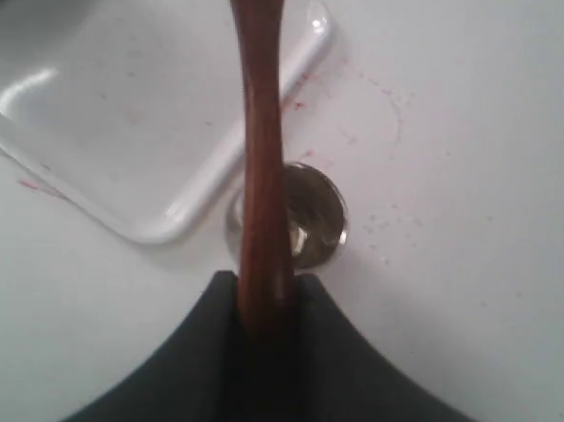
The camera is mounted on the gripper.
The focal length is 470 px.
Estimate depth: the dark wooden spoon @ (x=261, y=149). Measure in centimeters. Depth: 10.2 centimeters.
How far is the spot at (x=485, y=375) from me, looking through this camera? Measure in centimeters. I'd say 37.4 centimeters.
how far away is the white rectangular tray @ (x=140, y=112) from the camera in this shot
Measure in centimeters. About 36.4 centimeters.
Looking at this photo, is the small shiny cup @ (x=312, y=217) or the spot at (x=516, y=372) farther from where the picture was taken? The spot at (x=516, y=372) is more distant.
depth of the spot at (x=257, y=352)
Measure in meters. Estimated at 0.096 meters.
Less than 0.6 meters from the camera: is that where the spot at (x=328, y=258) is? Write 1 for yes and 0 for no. 1
